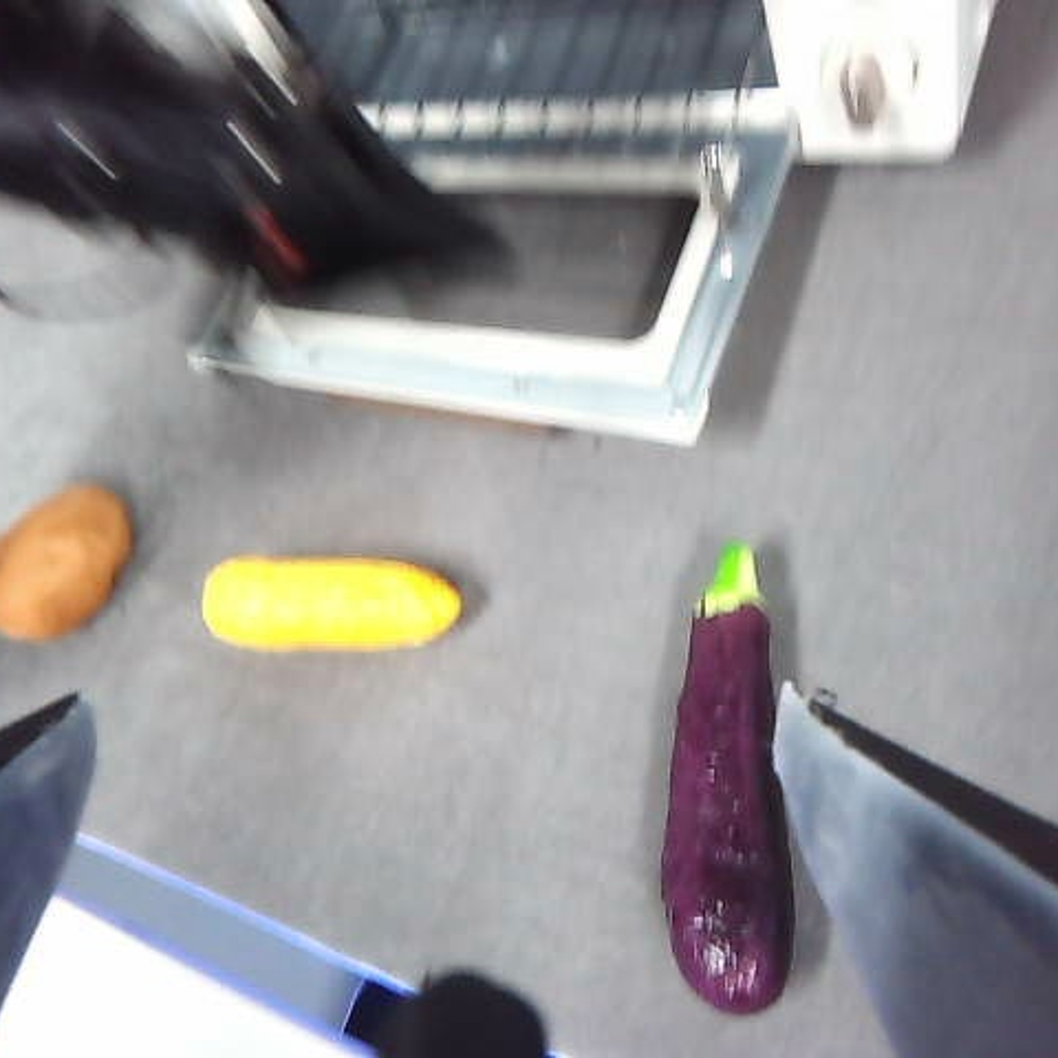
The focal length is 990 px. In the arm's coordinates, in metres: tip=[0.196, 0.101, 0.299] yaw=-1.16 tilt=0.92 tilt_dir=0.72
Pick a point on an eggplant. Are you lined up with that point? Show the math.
Eggplant: pixel (728, 893)
Going straight down, the gripper lands at: (710, 931)
Error right in the image ≈ 0.007 m
Error up in the image ≈ 0.012 m
Image right, in the arm's axes = (cos(yaw), sin(yaw)) = (cos(-1.16), sin(-1.16)) = (0.399, -0.917)
Image up, in the arm's axes = (-sin(yaw), cos(yaw)) = (0.917, 0.399)
Move = error right × image right + error up × image up = 0.007 × (0.399, -0.917) + 0.012 × (0.917, 0.399) = (0.014, -0.002) m
New position = tip + move = (0.196, 0.101) + (0.014, -0.002) = (0.210, 0.099) m
Distance to move = √(0.014² + (-0.002)²) = 0.014 m
Lined up (within 0.02 m)? 0.014 < 0.02, so yes
